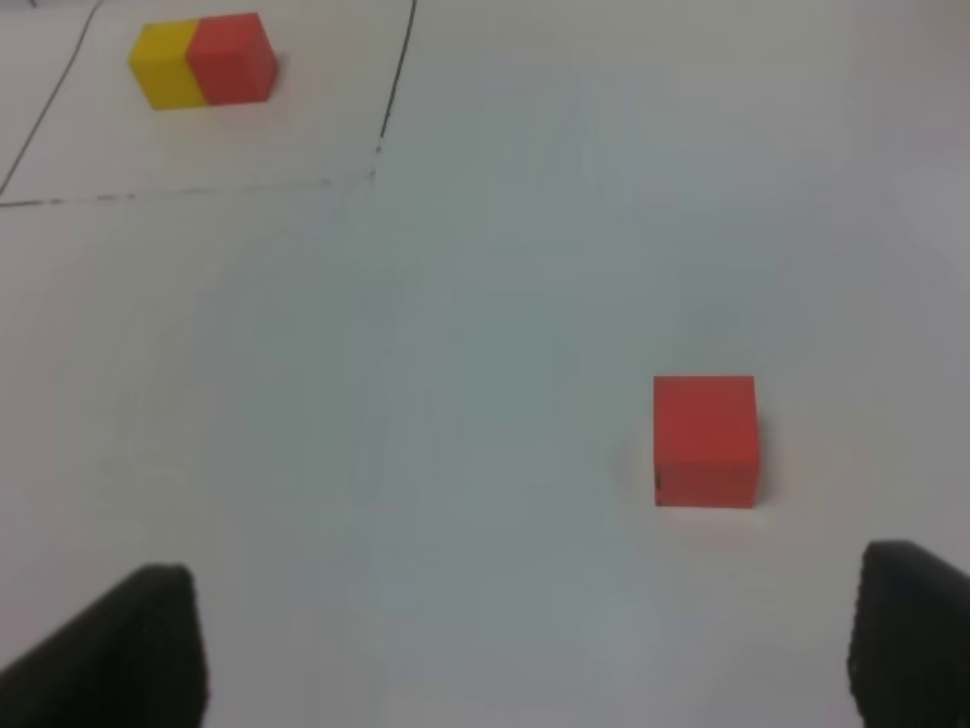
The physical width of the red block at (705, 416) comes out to 4cm.
